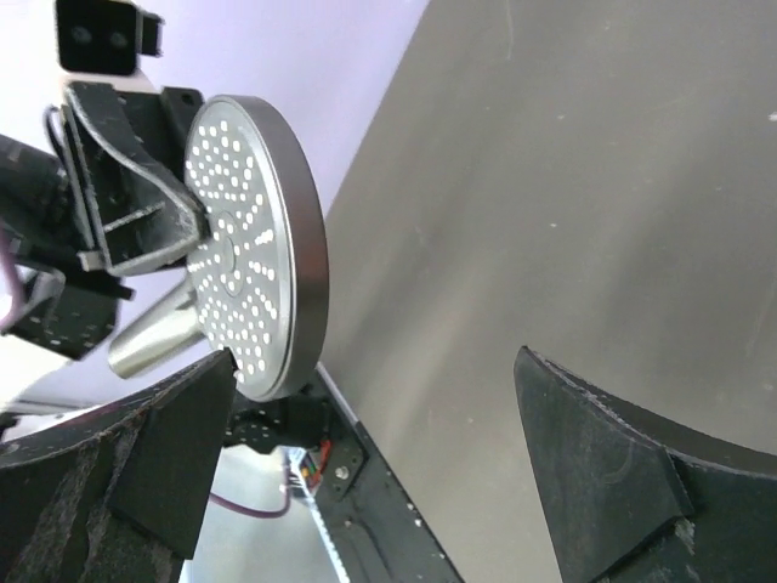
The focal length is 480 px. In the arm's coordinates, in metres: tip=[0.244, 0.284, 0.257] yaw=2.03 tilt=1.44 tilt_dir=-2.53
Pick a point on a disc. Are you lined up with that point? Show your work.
Disc: at (260, 270)
Spot straight below the gripper: (682, 452)
Error right in the picture ≈ -0.024 m
Error up in the picture ≈ 0.031 m
Picture right, in the arm's axes = (cos(yaw), sin(yaw)) = (cos(2.03), sin(2.03)) = (-0.443, 0.896)
Picture up, in the arm's axes = (-sin(yaw), cos(yaw)) = (-0.896, -0.443)
Move = error right * picture right + error up * picture up = -0.024 * (-0.443, 0.896) + 0.031 * (-0.896, -0.443) = (-0.017, -0.035) m
Target = tip + move = (0.244, 0.284) + (-0.017, -0.035) = (0.227, 0.249) m
Distance to move = sqrt((-0.017)^2 + (-0.035)^2) = 0.039 m
Lined up (within 0.02 m)? 0.039 >= 0.02, so no
